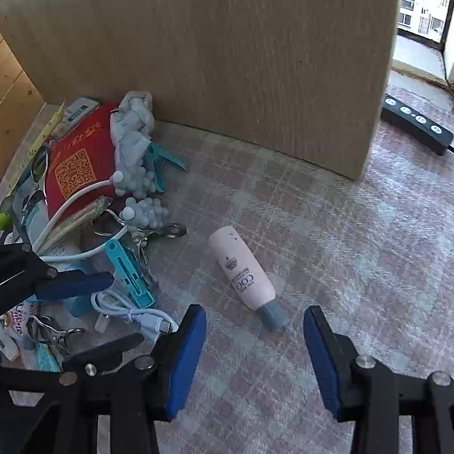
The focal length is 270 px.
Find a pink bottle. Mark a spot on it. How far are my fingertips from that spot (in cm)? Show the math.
Where the fingertips would meet: at (257, 315), depth ≈ 12.9 cm
Pink bottle: at (237, 260), depth ≈ 15.7 cm
Forward = object depth − fingertip depth = 15.7 − 12.9 = 2.8 cm
Right of the fingertips ≈ -1.1 cm
Down from the fingertips ≈ -2.5 cm
Straight-line distance = √(forward² + right² + down²) = √(2.8² + (-1.1)² + (-2.5)²) = 3.9 cm
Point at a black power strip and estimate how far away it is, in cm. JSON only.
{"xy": [401, 115], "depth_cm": 15.7}
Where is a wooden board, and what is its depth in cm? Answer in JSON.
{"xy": [269, 49], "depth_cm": 11.1}
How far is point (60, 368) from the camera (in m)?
0.19
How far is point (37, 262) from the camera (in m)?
0.13
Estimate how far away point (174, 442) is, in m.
0.15
